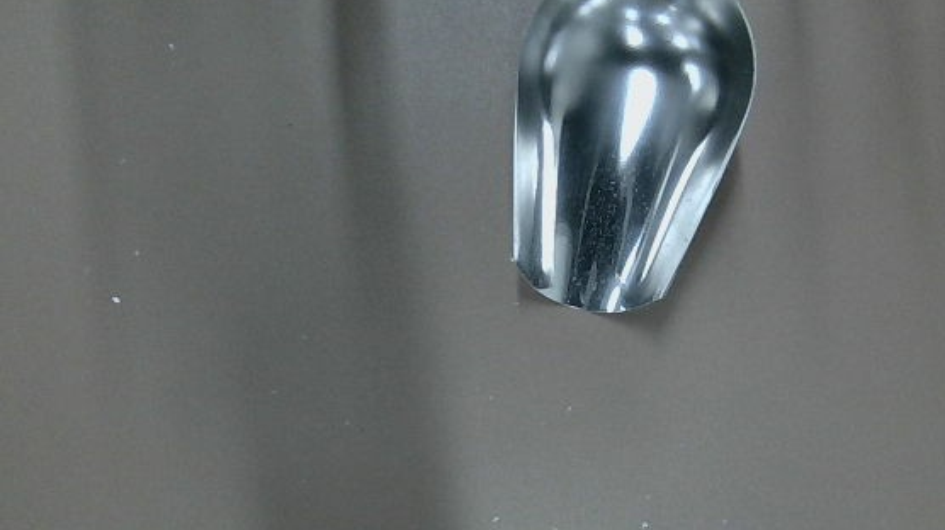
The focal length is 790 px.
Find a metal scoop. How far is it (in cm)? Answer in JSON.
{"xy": [636, 78], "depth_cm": 32.8}
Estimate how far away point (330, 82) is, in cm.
35.5
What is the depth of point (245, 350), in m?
0.356
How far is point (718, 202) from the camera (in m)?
0.354
